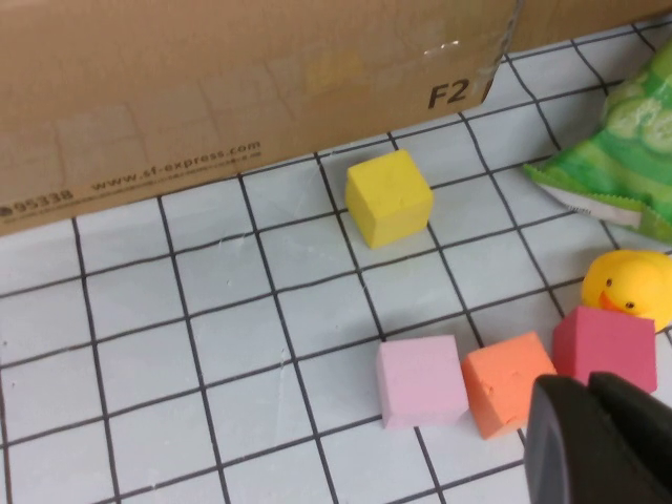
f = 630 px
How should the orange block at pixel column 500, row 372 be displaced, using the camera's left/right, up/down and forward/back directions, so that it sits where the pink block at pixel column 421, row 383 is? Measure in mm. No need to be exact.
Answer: 38 mm to the left, 5 mm down and 6 mm back
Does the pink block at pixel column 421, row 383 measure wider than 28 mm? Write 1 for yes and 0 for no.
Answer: 1
